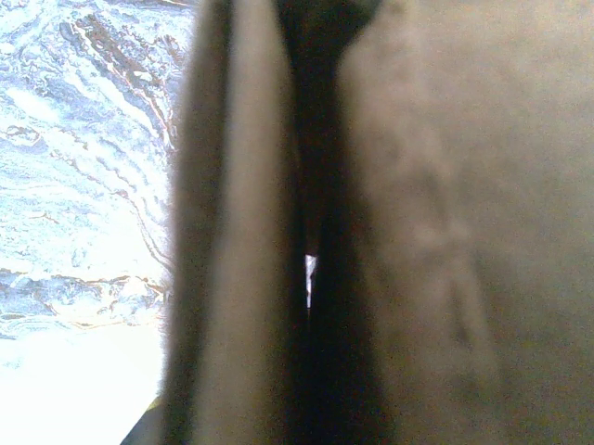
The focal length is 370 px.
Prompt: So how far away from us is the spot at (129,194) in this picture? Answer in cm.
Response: 34.4 centimeters, roughly.

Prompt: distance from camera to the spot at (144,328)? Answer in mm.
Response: Close to 357 millimeters.

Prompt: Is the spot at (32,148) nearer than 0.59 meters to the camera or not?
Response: Yes.

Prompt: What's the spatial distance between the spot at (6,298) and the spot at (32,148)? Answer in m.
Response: That's roughly 0.125 meters.

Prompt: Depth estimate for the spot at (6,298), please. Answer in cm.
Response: That's 29.3 centimeters.

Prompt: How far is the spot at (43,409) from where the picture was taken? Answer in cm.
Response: The spot at (43,409) sits about 31.1 centimeters away.

